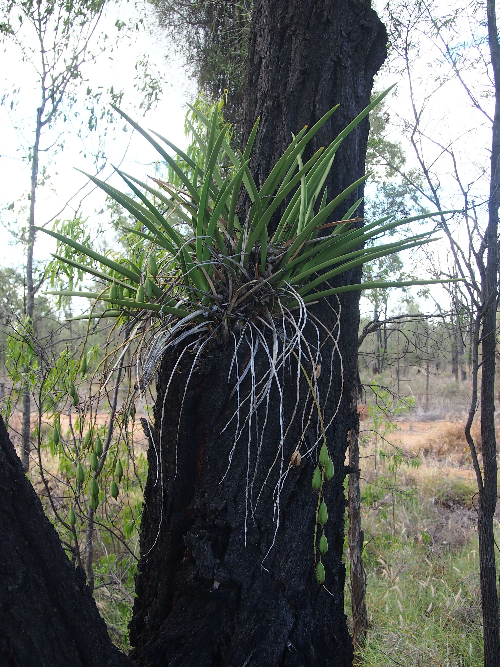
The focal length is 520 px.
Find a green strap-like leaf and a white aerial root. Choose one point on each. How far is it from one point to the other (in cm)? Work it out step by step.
Green strap-like leaf: at (93, 255), depth ~ 103.2 cm
White aerial root: at (258, 381), depth ~ 104.9 cm
Difference across the image ~ 41.2 cm
Depth difference = 104.9 - 103.2 = 1.7 cm
Straight-line distance = sqrt(difference across the image**2 + depth difference**2) = sqrt(41.2**2 + 1.7**2) = 41.2 cm
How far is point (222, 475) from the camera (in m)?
1.036
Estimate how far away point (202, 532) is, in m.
1.013
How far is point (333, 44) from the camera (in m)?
1.273
